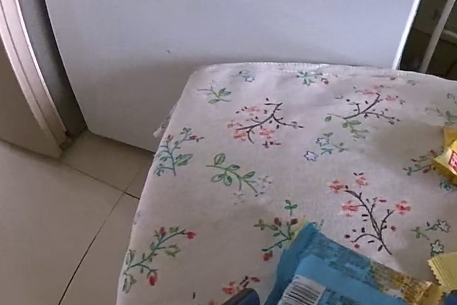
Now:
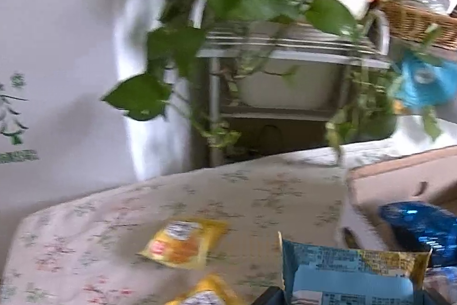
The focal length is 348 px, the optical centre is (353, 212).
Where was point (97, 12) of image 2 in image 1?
out of view
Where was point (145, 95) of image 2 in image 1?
out of view
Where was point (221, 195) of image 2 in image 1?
out of view
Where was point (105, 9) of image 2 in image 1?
out of view
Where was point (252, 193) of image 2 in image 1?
out of view
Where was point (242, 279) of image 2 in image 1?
out of view
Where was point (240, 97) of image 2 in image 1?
out of view
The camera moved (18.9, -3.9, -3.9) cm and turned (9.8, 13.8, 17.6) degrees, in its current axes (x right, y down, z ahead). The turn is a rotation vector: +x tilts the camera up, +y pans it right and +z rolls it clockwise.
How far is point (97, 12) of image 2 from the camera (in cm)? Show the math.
In image 1: out of view, so can't triangulate
Depth ≈ 22.4 cm
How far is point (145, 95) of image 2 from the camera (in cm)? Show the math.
In image 1: out of view, so can't triangulate
Depth ≈ 26.6 cm
